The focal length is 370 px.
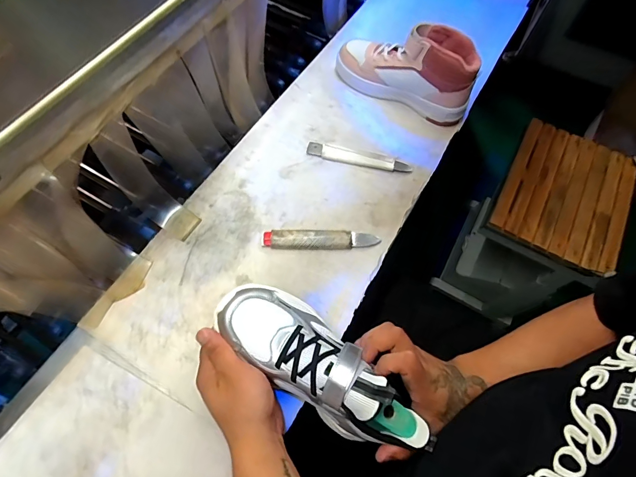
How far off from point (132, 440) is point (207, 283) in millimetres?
198

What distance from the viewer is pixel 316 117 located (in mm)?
639

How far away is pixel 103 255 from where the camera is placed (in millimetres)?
465

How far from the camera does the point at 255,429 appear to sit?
0.359m

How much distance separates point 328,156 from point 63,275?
1.296 ft

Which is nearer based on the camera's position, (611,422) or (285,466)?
(611,422)

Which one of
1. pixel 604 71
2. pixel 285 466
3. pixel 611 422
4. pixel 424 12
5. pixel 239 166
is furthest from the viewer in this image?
pixel 604 71

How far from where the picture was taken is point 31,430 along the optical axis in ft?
1.414

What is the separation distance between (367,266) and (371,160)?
0.179 m

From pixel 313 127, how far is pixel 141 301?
37.9cm

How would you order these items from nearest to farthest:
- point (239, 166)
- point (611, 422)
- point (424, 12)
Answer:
point (611, 422)
point (239, 166)
point (424, 12)

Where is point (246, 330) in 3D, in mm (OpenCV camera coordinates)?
(-75, 97, 393)

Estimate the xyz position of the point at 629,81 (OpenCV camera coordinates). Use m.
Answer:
(1.221, -0.616, 1.463)

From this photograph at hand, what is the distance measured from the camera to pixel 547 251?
0.832 metres

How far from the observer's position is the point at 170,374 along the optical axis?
1.495 feet

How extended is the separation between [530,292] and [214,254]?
90.1 cm

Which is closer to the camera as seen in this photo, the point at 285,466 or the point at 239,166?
the point at 285,466

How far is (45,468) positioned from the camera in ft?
1.355

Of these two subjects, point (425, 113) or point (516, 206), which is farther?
point (516, 206)

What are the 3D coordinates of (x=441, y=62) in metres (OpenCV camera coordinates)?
(0.181, -0.258, 0.547)

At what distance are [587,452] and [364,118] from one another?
53.8 cm

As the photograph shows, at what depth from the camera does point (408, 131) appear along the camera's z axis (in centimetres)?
63.2

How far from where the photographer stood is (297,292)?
0.510 m
